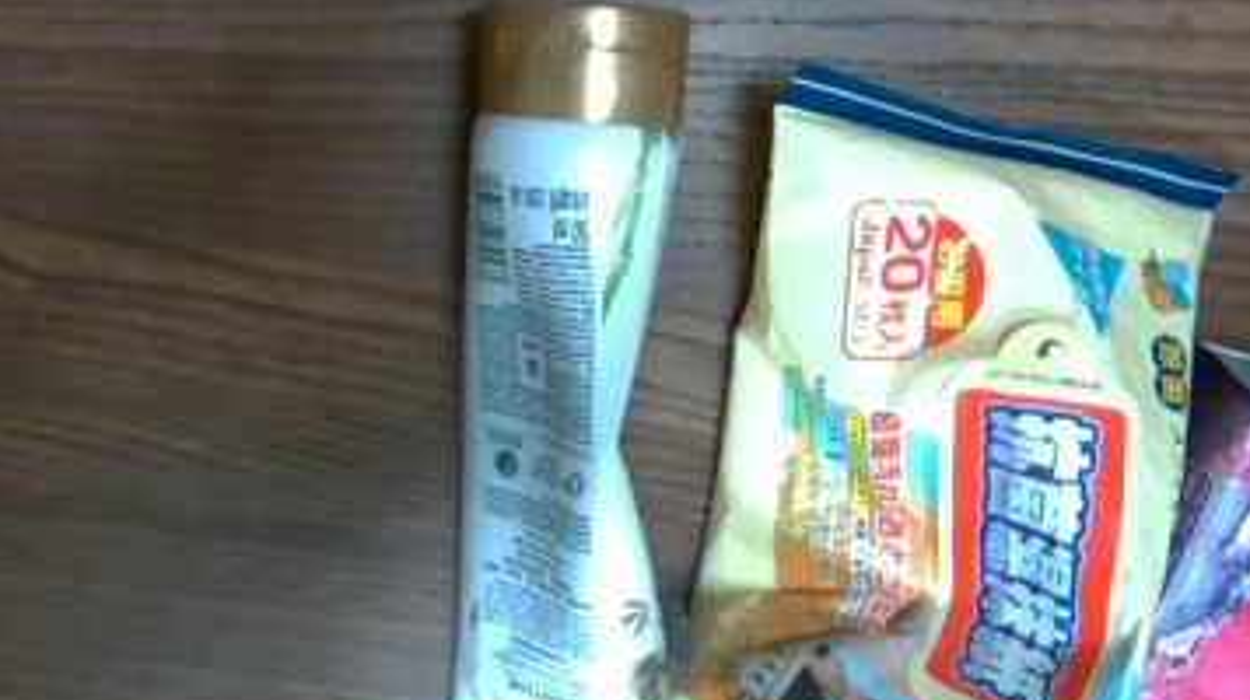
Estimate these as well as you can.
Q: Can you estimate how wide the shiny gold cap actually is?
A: 2.4 cm.
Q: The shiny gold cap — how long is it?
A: 4.6 cm.
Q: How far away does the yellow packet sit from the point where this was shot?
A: 27.7 cm.
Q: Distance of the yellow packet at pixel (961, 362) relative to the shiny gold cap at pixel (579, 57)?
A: 11.6 cm.
